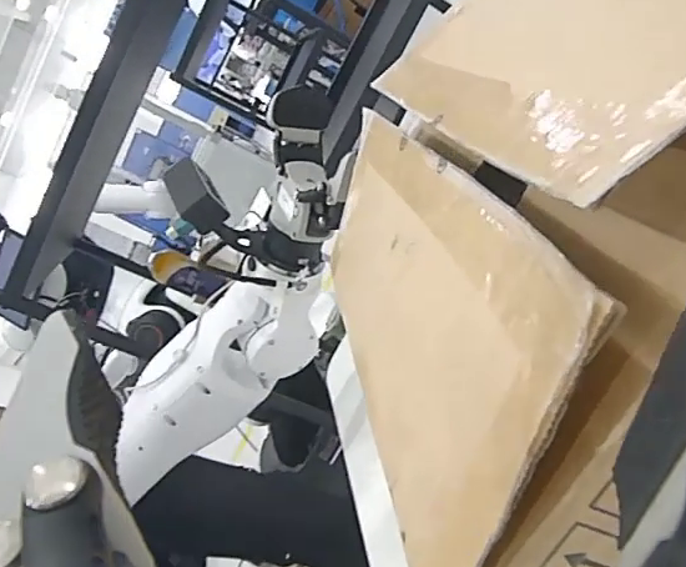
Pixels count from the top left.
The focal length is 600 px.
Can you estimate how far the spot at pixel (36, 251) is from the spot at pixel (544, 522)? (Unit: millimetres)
913
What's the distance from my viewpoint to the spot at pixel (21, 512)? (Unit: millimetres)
83
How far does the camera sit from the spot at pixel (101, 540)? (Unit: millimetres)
79
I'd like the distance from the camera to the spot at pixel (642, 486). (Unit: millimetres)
87
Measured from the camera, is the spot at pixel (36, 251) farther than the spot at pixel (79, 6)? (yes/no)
no
